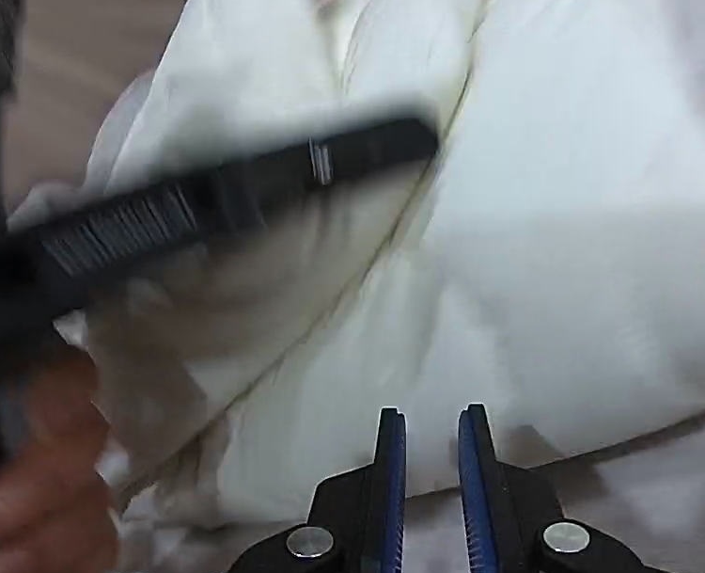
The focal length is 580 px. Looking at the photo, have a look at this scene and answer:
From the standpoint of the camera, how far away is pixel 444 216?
0.489 feet

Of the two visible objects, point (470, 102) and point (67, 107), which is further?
point (67, 107)

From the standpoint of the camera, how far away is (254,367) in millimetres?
177

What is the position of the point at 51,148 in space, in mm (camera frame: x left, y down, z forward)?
(538, -238, 909)

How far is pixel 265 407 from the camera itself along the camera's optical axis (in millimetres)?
179

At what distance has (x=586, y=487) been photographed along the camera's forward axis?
5.48 inches

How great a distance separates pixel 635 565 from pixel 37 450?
0.134 meters

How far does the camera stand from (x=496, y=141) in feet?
0.480

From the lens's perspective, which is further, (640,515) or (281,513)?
(281,513)

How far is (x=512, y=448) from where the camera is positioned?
13.7 cm

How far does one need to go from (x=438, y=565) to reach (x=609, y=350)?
87mm

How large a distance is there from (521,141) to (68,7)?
0.801 metres

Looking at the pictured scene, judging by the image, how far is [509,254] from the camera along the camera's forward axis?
135 mm

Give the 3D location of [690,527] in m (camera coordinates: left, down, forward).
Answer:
(-0.079, 0.059, 0.114)

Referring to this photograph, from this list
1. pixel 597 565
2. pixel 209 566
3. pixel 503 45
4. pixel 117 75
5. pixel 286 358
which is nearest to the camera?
pixel 597 565

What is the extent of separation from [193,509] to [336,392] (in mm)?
88

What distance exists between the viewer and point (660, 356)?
4.41 inches

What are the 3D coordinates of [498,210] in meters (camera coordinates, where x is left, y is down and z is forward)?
(-0.036, -0.019, 0.139)

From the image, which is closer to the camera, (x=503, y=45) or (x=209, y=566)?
(x=503, y=45)

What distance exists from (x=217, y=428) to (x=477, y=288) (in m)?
0.104

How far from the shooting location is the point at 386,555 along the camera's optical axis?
0.081 m

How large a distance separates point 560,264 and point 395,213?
4.9 cm

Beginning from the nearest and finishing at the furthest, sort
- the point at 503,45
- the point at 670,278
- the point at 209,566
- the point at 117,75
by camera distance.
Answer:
the point at 670,278
the point at 503,45
the point at 209,566
the point at 117,75
